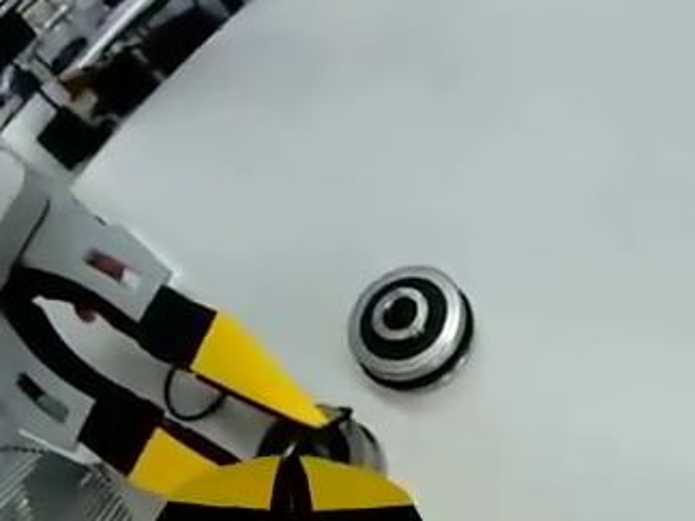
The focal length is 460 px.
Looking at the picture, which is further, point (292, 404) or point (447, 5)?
point (447, 5)

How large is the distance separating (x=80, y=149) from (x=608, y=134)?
3.762 m

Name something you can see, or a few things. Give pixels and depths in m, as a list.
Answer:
- held wheel (348, 440): 0.134 m

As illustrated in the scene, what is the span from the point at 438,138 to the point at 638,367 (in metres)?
0.148

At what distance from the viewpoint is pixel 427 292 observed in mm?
151

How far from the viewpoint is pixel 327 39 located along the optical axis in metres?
0.365

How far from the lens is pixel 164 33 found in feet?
7.402

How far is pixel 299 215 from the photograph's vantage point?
0.783 feet

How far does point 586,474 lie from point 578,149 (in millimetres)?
132

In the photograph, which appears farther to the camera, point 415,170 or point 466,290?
point 415,170

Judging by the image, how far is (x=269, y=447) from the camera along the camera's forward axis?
14.3cm

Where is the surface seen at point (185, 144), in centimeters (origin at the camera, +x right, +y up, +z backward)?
(-14.2, 10.2, -37.3)

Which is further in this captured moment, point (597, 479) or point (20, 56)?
point (20, 56)

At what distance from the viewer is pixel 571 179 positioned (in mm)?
171

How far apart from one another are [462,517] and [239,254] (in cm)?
17.6

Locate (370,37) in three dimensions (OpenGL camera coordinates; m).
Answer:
(0.021, 0.175, -0.328)

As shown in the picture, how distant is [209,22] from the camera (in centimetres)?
209.1

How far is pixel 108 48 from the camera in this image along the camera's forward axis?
53.2cm
